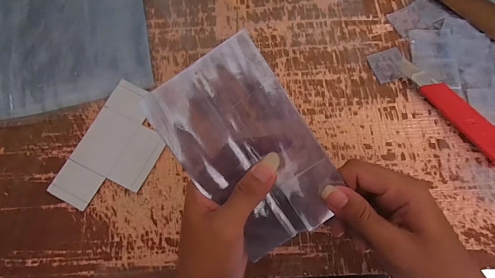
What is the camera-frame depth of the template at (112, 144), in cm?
37.9
